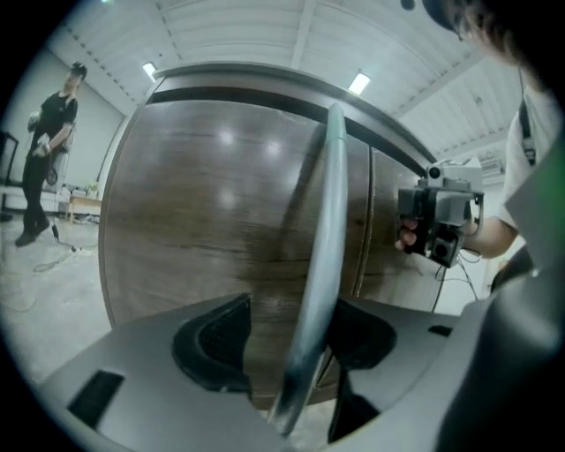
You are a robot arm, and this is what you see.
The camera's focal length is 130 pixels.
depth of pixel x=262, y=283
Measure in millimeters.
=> About 152 mm
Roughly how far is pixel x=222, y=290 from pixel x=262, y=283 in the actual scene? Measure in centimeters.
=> About 4.9 cm
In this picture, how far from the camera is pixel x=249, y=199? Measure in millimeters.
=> About 150 mm
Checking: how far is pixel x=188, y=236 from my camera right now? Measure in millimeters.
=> About 131 mm
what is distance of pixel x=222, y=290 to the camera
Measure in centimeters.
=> About 13.9 cm
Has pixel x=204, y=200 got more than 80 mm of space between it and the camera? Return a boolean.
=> True
